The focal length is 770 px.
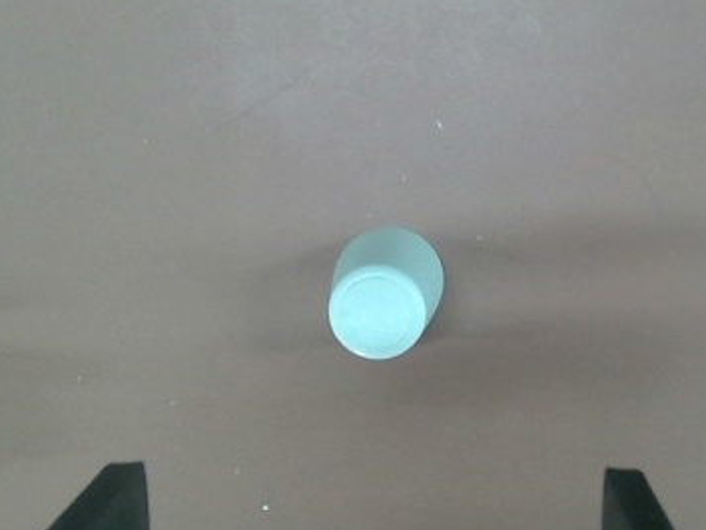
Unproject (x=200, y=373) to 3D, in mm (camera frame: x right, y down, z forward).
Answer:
(-105, 75, 559)

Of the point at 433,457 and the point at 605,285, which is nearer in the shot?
the point at 605,285

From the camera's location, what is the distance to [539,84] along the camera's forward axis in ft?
1.603

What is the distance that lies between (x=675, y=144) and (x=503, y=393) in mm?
205

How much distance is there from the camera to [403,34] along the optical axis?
0.493 meters

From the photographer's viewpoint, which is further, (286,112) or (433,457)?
(433,457)

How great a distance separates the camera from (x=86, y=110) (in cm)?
53.0

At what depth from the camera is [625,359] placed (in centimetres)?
51.8

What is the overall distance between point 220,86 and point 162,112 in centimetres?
4.3

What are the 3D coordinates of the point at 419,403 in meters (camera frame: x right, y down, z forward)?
(0.048, 0.096, 0.543)

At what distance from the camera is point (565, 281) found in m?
0.513

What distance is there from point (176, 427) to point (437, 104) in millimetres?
291

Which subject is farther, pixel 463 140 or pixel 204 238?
pixel 204 238

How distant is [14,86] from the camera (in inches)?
20.99

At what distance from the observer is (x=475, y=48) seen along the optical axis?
489 mm

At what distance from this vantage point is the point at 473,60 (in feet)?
1.611

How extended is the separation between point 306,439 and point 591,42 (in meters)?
0.334

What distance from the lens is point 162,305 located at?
552 mm

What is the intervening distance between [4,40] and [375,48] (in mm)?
248

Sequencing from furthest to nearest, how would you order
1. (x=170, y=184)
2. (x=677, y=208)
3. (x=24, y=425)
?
(x=24, y=425) → (x=170, y=184) → (x=677, y=208)

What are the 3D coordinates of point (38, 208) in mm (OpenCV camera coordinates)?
(-213, -40, 549)

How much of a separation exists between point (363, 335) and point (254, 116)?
0.171m

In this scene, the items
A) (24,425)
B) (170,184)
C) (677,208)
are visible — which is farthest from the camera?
(24,425)
